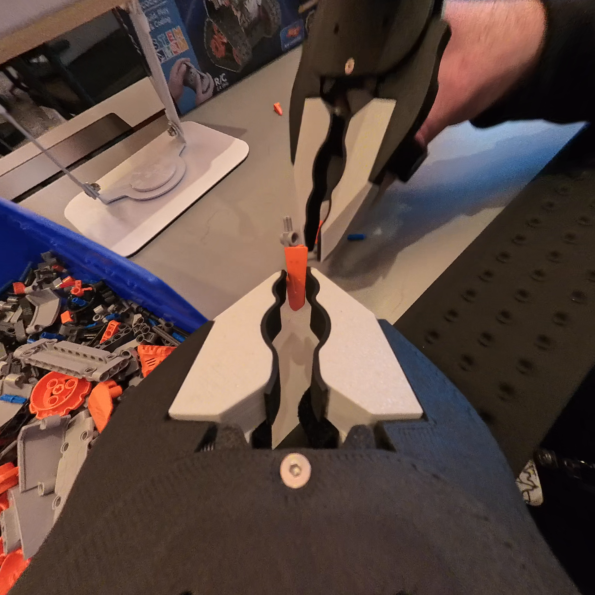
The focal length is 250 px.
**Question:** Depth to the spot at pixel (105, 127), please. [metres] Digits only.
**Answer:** 0.433

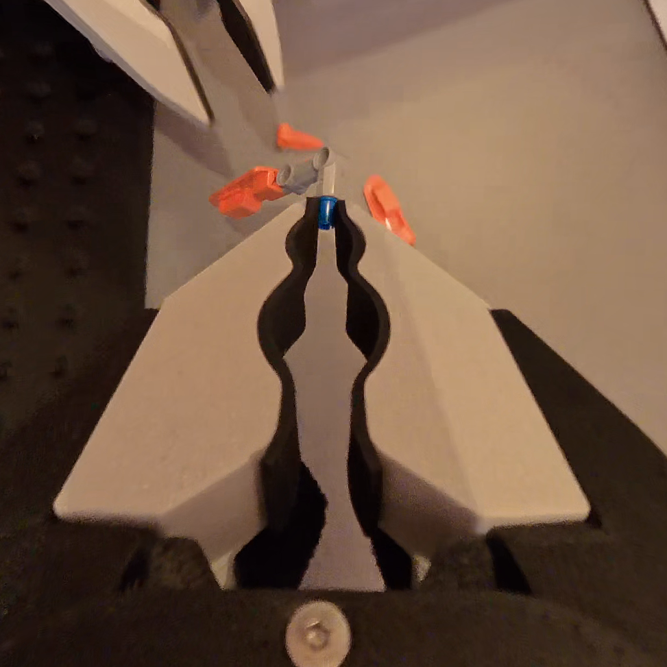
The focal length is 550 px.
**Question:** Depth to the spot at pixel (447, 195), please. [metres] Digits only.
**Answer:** 0.253

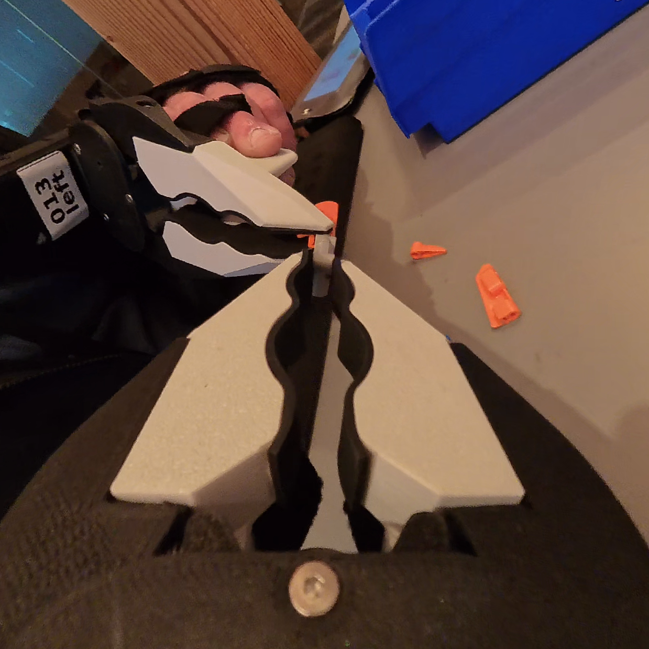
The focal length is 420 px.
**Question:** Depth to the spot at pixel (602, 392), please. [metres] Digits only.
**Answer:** 0.170

